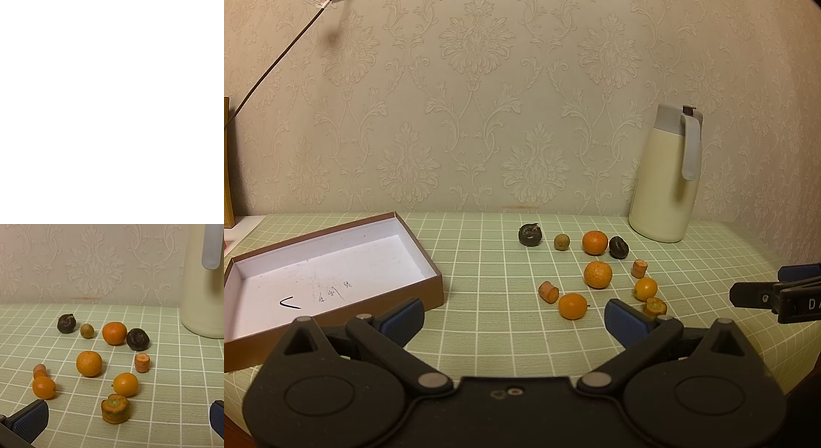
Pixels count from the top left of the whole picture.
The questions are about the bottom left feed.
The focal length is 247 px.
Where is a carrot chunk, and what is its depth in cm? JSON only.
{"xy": [116, 408], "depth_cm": 29.2}
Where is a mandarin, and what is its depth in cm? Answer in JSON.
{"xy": [89, 363], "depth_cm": 35.7}
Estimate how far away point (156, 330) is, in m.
0.473
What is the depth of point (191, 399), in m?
0.328
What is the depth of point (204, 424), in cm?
29.2
